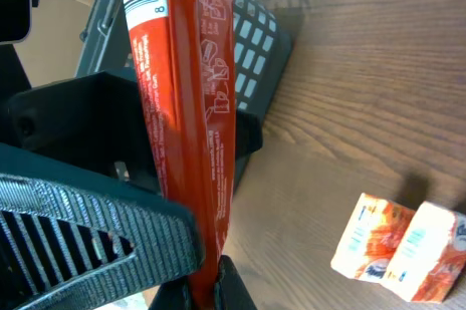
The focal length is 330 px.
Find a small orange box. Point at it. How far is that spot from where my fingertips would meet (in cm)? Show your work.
Where the fingertips would meet: at (197, 284), depth ≈ 9.5 cm
Small orange box: at (443, 232), depth ≈ 23.0 cm
Forward = object depth − fingertip depth = 23.0 − 9.5 = 13.5 cm
Right of the fingertips ≈ 17.5 cm
Down from the fingertips ≈ 1.3 cm
Total distance = √(forward² + right² + down²) = √(13.5² + 17.5² + 1.3²) = 22.1 cm
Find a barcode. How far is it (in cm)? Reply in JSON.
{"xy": [148, 1], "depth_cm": 7.6}
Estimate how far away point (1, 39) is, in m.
0.12
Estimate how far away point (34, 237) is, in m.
0.08
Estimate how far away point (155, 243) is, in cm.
7.0
